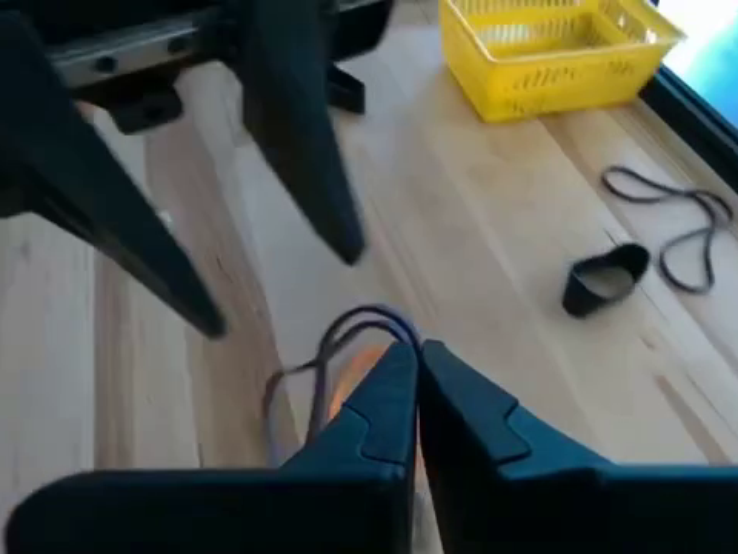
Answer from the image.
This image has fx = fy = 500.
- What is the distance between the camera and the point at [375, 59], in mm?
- The camera is 408 mm from the point at [375, 59].
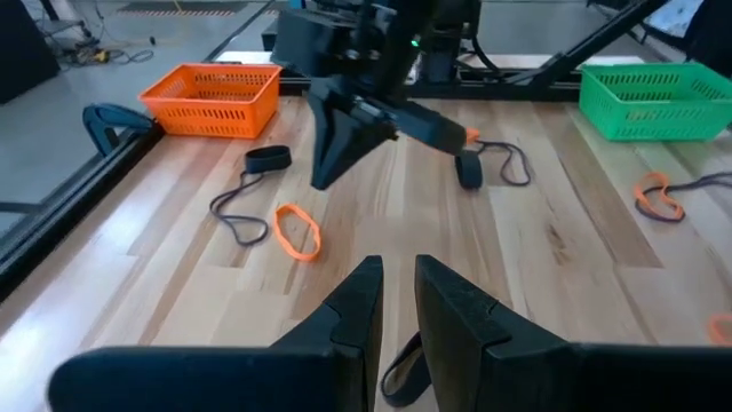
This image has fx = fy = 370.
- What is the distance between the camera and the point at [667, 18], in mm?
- The camera is 2766 mm from the point at [667, 18].
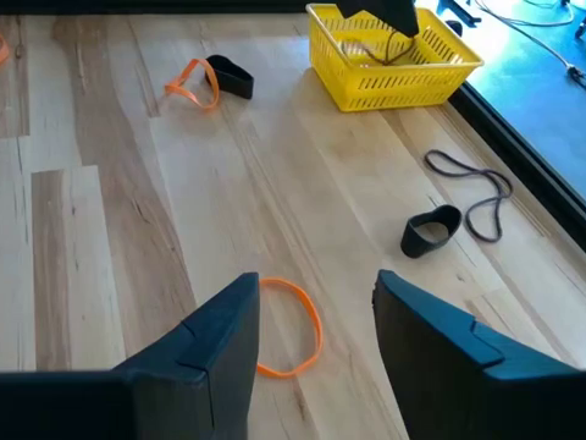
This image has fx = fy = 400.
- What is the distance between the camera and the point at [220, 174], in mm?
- The camera is 310 mm from the point at [220, 174].
